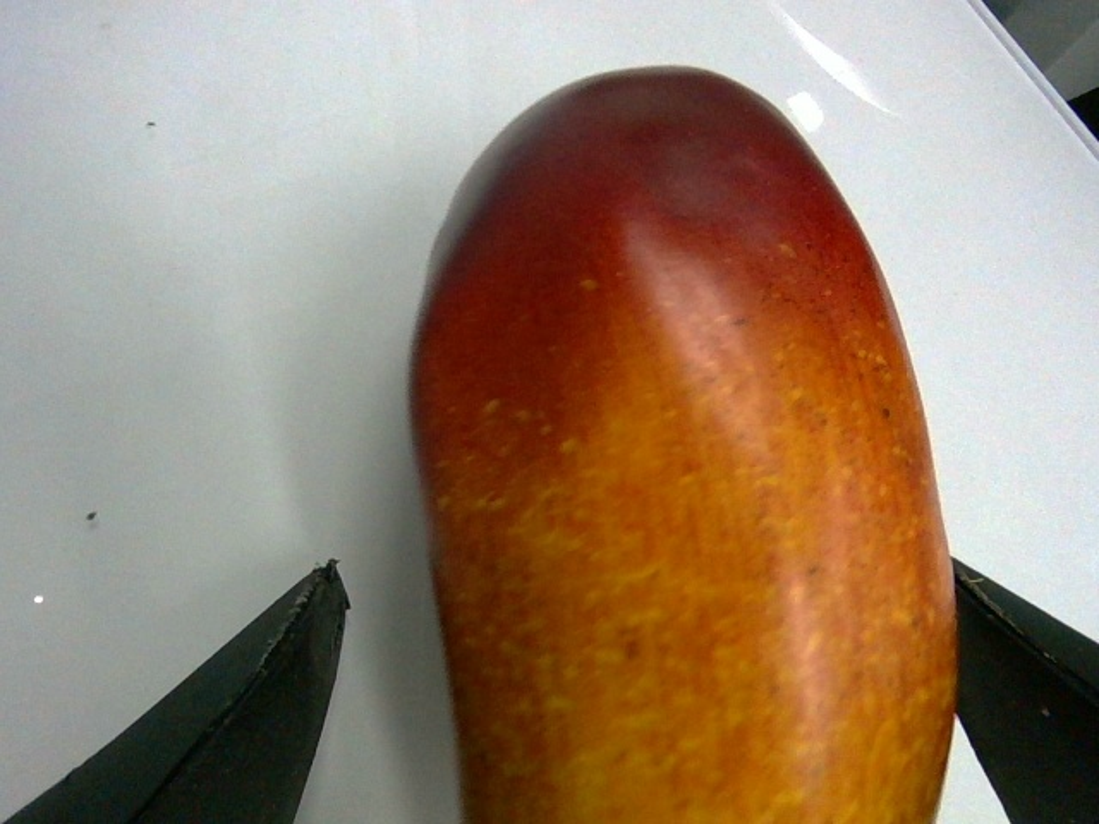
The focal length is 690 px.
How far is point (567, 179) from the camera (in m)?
0.072
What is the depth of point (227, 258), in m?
0.124
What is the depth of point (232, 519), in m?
0.109
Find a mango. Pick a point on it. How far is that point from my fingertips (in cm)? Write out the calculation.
Where the fingertips would meet: pixel (627, 582), depth ≈ 10.0 cm
Mango: pixel (687, 483), depth ≈ 6.2 cm
Ahead = object depth - fingertip depth = 6.2 - 10.0 = -3.8 cm
Right of the fingertips ≈ 0.2 cm
Down from the fingertips ≈ -1.7 cm
Total distance = √(ahead² + right² + down²) = √((-3.8)² + 0.2² + (-1.7)²) = 4.2 cm
